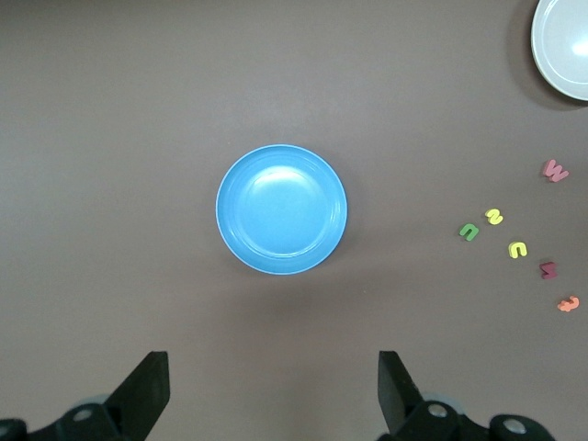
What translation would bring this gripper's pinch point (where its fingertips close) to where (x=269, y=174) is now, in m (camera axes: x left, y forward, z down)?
(0.031, 0.380, -0.139)

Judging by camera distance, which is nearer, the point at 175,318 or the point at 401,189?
the point at 401,189

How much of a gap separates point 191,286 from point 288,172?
24.3cm

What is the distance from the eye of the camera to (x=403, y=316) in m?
0.582

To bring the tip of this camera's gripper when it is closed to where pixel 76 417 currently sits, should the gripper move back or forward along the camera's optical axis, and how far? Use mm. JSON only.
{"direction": "back", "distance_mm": 63}

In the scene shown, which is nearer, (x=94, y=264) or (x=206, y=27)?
(x=206, y=27)

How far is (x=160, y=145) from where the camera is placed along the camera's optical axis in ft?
1.791

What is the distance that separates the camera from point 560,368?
59.2 centimetres

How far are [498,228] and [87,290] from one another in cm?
67.2

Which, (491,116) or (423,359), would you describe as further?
(423,359)

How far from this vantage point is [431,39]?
518mm

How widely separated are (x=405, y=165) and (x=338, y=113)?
13.0 cm

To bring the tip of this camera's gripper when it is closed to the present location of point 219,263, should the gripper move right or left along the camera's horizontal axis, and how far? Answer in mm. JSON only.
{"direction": "left", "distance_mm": 115}

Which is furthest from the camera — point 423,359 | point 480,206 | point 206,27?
point 423,359

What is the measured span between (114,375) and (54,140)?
398 mm

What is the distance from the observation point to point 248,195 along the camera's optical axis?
549 millimetres

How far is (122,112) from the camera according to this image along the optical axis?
1.769 feet

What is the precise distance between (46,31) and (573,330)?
3.113ft

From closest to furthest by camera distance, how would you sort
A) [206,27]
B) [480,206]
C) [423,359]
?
1. [206,27]
2. [480,206]
3. [423,359]

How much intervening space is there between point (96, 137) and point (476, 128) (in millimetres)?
582

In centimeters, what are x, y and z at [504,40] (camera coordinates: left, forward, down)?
(-30.5, 51.7, -26.9)

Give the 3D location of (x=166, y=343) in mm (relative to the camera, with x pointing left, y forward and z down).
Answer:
(218, 594, 199)

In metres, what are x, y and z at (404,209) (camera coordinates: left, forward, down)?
(-0.169, 0.556, -0.023)

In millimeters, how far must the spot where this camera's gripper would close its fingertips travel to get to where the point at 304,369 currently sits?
471

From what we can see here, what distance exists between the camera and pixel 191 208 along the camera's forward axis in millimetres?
560

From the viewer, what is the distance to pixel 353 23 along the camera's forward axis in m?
0.516

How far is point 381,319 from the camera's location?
583 millimetres
